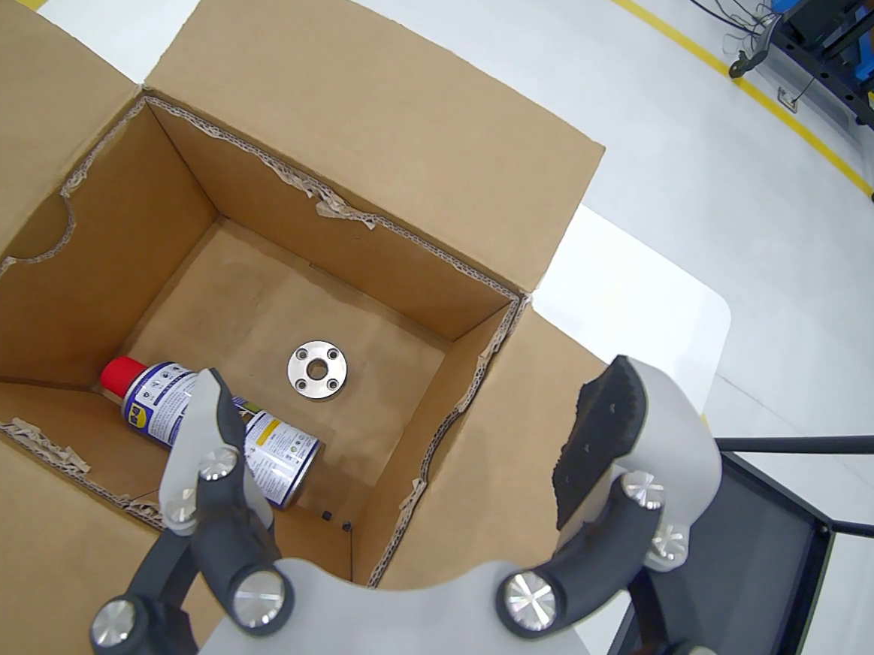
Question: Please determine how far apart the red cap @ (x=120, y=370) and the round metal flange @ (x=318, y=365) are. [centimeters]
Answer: approximately 16.7 centimeters

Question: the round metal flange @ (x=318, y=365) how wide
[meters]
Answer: approximately 0.057 meters

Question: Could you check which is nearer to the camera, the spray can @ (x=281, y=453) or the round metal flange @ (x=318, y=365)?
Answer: the spray can

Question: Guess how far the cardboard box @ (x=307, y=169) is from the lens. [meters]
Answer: approximately 0.239 meters

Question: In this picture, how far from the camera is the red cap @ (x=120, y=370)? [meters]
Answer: approximately 0.302 meters

